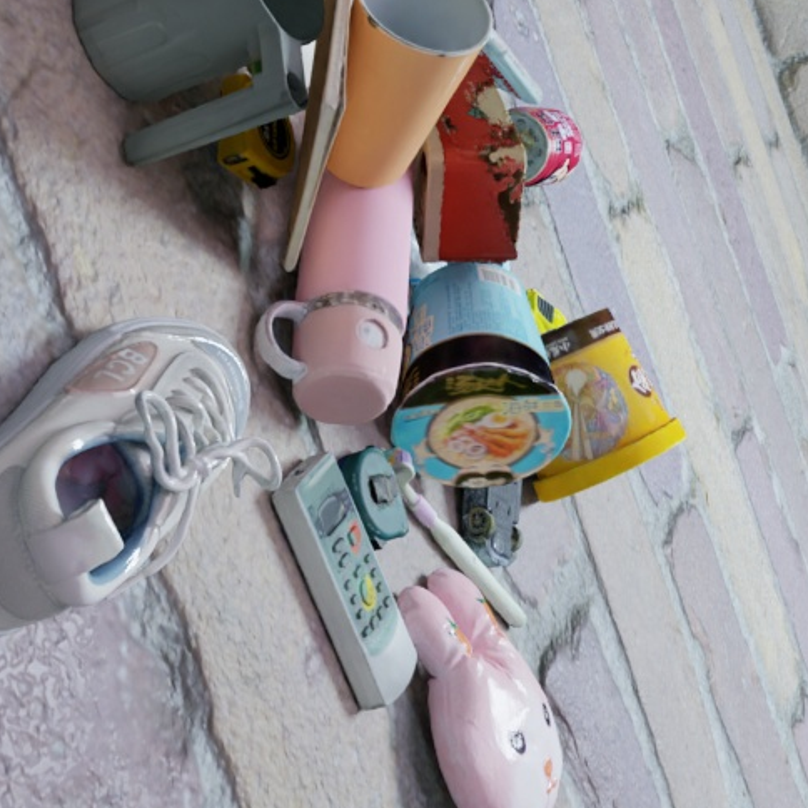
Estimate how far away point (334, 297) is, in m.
0.87
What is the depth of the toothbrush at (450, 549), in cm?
97.4
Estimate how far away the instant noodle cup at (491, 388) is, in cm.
98.8
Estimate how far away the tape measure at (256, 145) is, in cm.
87.6
